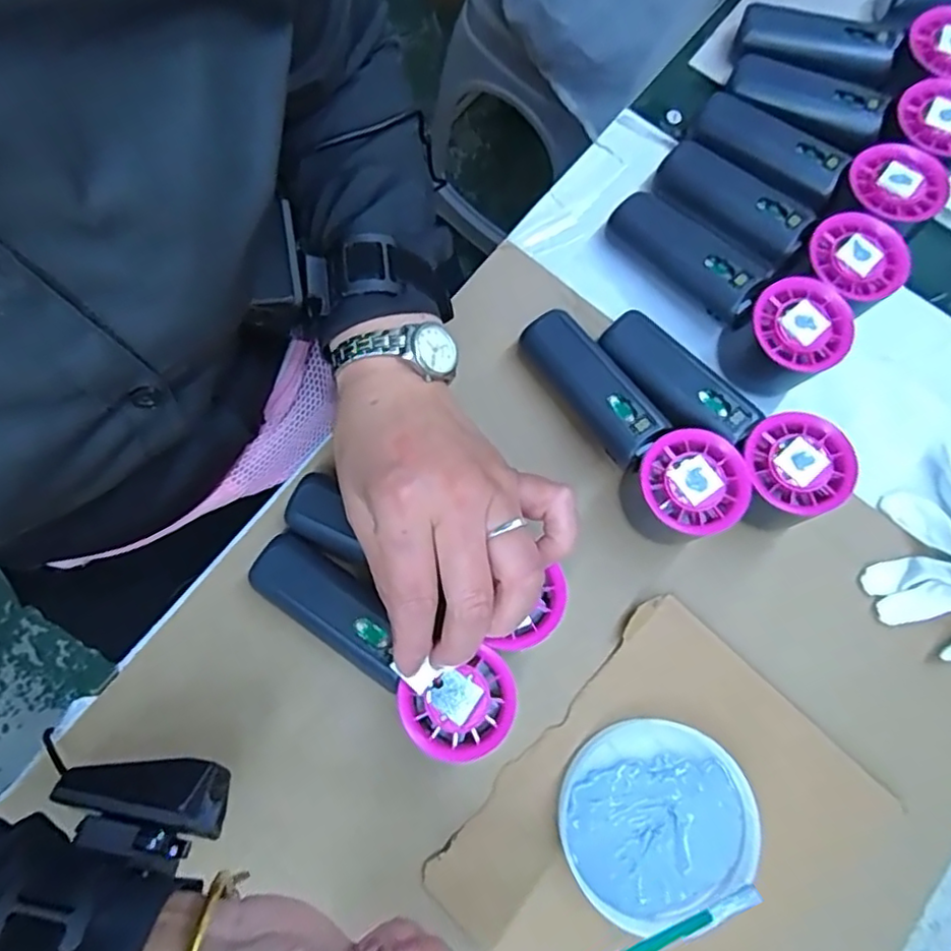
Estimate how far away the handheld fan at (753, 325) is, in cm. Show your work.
Edge pixels: (608, 228), (849, 351)
Physical size ≈ 16.8 cm
Size in the image = sqrt((849 - 608)^2 + (351 - 228)^2) = 271 px
Focal length ≈ 650 px
Distance = focal length * physical size / size in the image = 650 * 16.8 / 271 = 40.3 cm
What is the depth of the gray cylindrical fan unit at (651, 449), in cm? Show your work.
Edge pixels: (560, 310), (706, 536)
Physical size ≈ 15.7 cm
Size in the image = sqrt((706 - 560)^2 + (536 - 310)^2) = 269 px
Distance = focal length * physical size / size in the image = 650 * 15.7 / 269 = 37.9 cm
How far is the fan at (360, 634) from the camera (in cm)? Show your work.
Edge pixels: (282, 533), (501, 744)
Physical size ≈ 16.3 cm
Size in the image = sqrt((501 - 282)^2 + (744 - 533)^2) = 304 px
Distance = focal length * physical size / size in the image = 650 * 16.3 / 304 = 34.9 cm
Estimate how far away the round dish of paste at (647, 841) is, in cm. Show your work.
Edge pixels: (644, 718), (644, 937)
Physical size ≈ 11.5 cm
Size in the image = 937 - 718 = 219 px
Distance = focal length * physical size / size in the image = 650 * 11.5 / 219 = 34.1 cm
